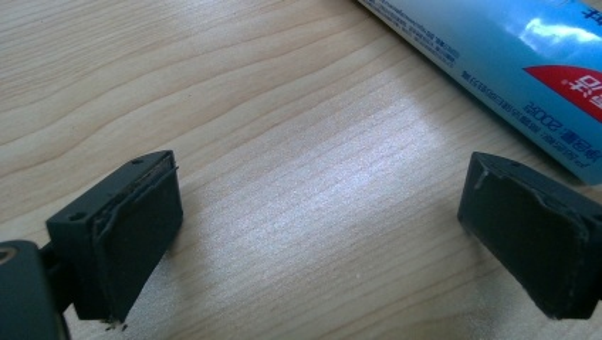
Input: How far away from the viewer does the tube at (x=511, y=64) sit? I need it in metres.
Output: 0.096 m
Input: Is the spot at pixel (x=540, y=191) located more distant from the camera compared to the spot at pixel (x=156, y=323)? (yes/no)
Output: No
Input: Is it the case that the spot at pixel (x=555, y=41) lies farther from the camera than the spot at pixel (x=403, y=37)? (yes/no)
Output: No
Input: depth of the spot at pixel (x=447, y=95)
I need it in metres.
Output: 0.121 m
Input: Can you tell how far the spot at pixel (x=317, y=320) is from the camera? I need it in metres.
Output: 0.089 m
